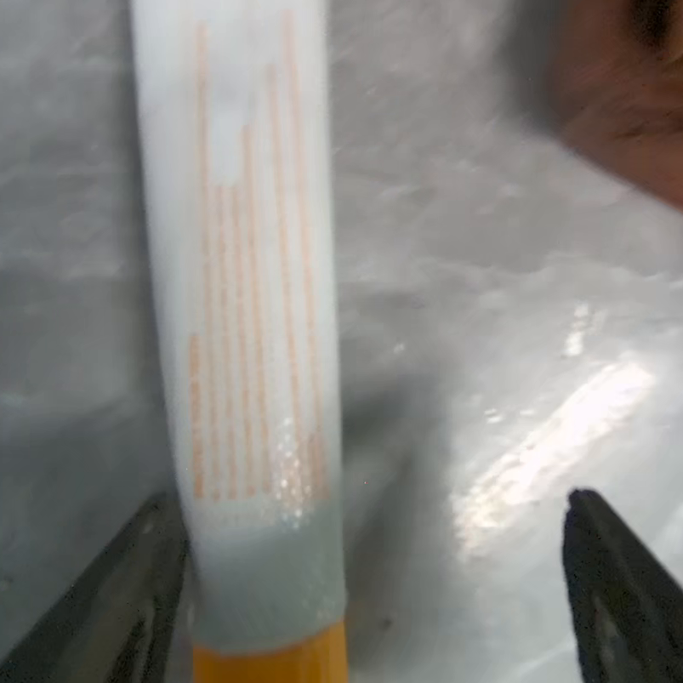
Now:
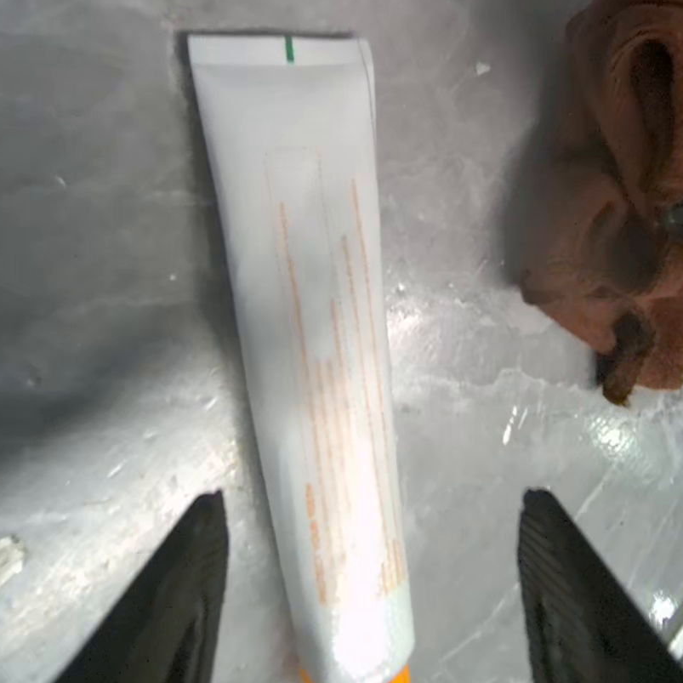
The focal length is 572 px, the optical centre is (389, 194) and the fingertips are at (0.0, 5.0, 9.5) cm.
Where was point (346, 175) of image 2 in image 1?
[281, 5]
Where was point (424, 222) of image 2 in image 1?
[398, 73]
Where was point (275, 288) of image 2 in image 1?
[179, 109]
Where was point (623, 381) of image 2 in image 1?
out of view
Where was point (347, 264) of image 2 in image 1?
[271, 91]
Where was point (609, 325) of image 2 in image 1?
out of view
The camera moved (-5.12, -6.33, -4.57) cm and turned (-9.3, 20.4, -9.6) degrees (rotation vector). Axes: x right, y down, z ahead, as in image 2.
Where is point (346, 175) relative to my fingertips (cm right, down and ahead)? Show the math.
In image 1: (281, 5)
Lens distortion: small
Without the rotation = (281, 5) rotated by (9.3, -20.4, 9.6) degrees = (78, -181)
Shift in y = -181 - 175 = -356 px
Pixels from centre = -181 - 194 = -375 px
Depth = (focal length * move down - pixels from centre * move ahead) / shift = (572 * (-6.33) - (-375) * (-4.57)) / (-356) = (-3620.76 - 1713.75) / (-356) = -5334.51 / (-356) = 15.0 cm
Right of the camera = (x - centre x) * depth / focal length = (346 - 389) * 15.0 / 572 = -1.1 cm
Down from the camera = (y - centre y) * depth / focal length = (175 - 194) * 15.0 / 572 = -0.5 cm
From the fingertips = (right, down, depth) - fingertips = (-1.1, -0.5, 15.0) - (0.0, 5.0, 9.5) = (-1.1, -5.5, 5.5) cm
Between the fingers? no
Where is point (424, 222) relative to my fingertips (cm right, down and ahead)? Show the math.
In image 1: (398, 73)
Lens distortion: small
Without the rotation = (398, 73) rotated by (9.3, -20.4, 9.6) degrees = (214, -53)
Shift in y = -53 - 222 = -275 px
Pixels from centre = -53 - 194 = -247 px
Depth = (focal length * move down - pixels from centre * move ahead) / shift = (572 * (-6.33) - (-247) * (-4.57)) / (-275) = (-3620.76 - 1128.79) / (-275) = -4749.55 / (-275) = 17.3 cm
Right of the camera = (x - centre x) * depth / focal length = (424 - 389) * 17.3 / 572 = 1.1 cm
Down from the camera = (y - centre y) * depth / focal length = (222 - 194) * 17.3 / 572 = 0.8 cm
From the fingertips = (right, down, depth) - fingertips = (1.1, 0.8, 17.3) - (0.0, 5.0, 9.5) = (1.1, -4.2, 7.8) cm
Between the fingers? no
